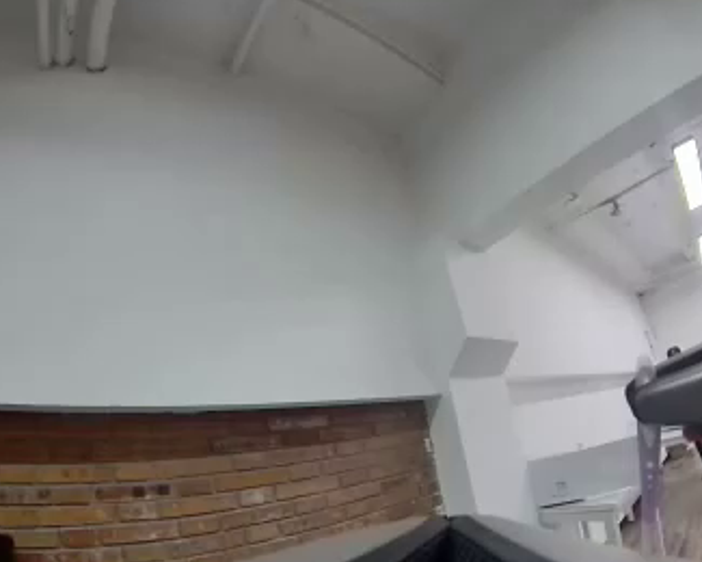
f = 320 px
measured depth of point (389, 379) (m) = 1.23
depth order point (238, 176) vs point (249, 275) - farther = point (238, 176)
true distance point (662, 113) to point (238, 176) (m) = 1.58
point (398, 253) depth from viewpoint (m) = 1.62
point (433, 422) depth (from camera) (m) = 1.28
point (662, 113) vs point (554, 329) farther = point (554, 329)
